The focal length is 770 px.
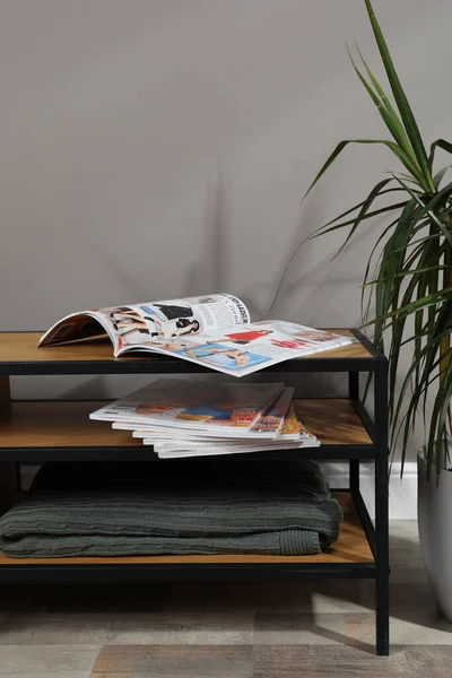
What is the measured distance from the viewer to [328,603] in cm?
144

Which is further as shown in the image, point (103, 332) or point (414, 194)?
point (103, 332)

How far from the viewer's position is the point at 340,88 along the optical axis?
1.72m

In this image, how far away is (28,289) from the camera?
5.93 feet

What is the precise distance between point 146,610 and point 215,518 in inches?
10.5

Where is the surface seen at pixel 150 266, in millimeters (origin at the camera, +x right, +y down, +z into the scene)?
(-174, -169, 1788)

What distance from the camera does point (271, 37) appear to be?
1.70m

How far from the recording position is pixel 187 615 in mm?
1399

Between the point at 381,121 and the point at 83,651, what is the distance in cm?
124

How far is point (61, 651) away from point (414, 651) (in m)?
0.59

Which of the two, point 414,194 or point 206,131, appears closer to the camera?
point 414,194

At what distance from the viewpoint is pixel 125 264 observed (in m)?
1.79

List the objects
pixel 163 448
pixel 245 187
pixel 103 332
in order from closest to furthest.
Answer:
pixel 163 448, pixel 103 332, pixel 245 187

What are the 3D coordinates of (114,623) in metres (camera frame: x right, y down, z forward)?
(-0.20, 0.51, 1.38)

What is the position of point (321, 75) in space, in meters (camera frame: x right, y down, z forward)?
(0.21, -0.59, 1.71)

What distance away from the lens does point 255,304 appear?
70.5 inches

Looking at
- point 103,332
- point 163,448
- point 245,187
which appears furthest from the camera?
point 245,187

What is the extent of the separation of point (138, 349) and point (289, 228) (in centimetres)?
65

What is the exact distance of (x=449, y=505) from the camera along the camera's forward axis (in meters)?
1.30

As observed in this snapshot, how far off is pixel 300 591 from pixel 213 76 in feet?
3.65

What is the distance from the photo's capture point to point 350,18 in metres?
1.69

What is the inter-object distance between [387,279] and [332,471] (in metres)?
0.73
